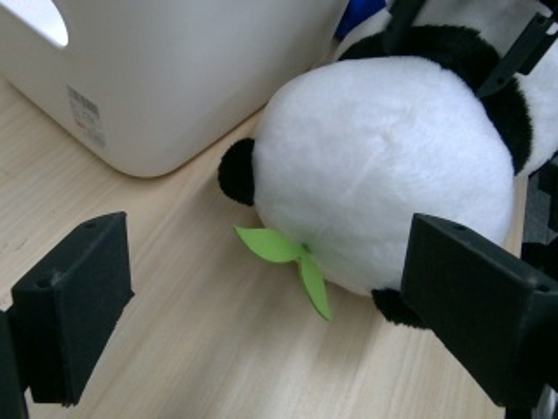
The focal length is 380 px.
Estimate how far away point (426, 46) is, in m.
0.208
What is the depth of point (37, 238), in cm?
22.1
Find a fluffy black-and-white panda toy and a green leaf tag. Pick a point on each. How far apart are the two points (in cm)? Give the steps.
Fluffy black-and-white panda toy: pixel (381, 145), depth ≈ 16.6 cm
Green leaf tag: pixel (265, 241), depth ≈ 18.6 cm
Offset in the image plane ≈ 6.6 cm
Depth offset = 18.6 - 16.6 = 2.0 cm
Total distance = √(offset in the image plane² + depth offset²) = √(6.6² + 2.0²) = 6.9 cm
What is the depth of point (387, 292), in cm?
18.0
